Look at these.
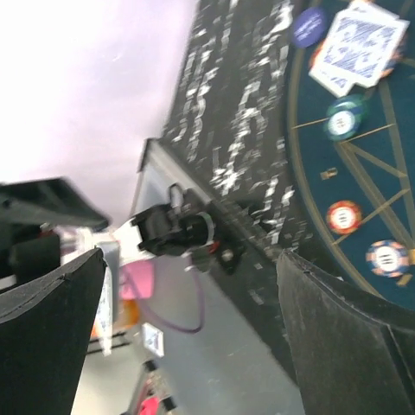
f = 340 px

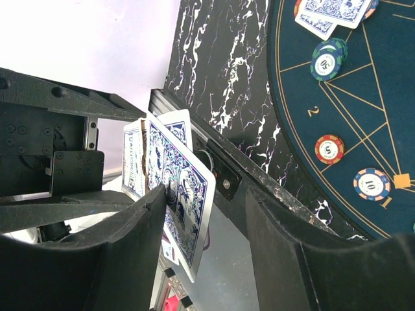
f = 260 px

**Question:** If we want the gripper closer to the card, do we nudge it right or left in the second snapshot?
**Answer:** right

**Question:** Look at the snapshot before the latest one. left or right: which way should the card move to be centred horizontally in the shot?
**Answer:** left

